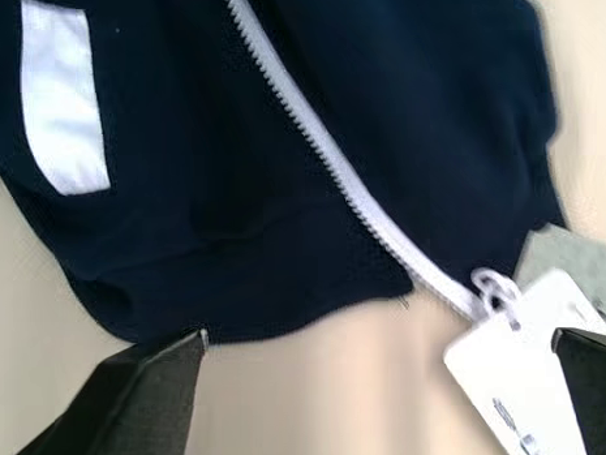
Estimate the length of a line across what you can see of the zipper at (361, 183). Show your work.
Actual span ≈ 14.7 cm
Edges: (231, 14), (465, 318)
Span in pixels = √((465 − 231)² + (318 − 14)²) = 384 px
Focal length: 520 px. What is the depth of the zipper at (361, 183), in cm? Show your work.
Distance from the camera = focal length × actual span ÷ span in pixels = 520 × 14.7 ÷ 384 = 19.9 cm
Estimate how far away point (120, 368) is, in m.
0.074
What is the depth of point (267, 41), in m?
0.190
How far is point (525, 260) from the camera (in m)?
0.205
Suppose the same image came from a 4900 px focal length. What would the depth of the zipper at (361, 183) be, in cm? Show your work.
Distance from the camera = focal length × actual span ÷ span in pixels = 4900 × 14.7 ÷ 384 = 187.6 cm
